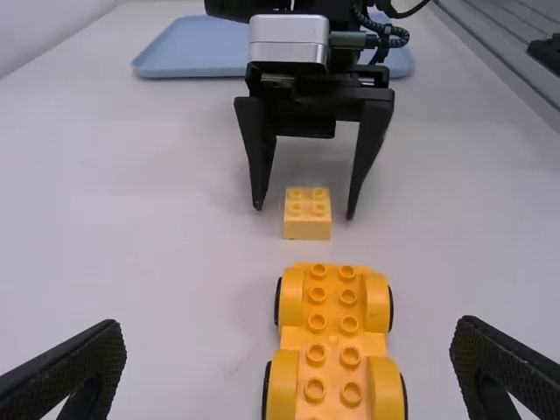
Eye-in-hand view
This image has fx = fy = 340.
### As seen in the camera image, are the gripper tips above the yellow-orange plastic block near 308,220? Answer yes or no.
No

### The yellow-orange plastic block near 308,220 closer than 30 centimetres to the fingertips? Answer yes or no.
Yes

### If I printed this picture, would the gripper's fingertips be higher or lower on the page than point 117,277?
Lower

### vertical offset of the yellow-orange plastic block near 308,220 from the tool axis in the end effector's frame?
Down 3.4 centimetres

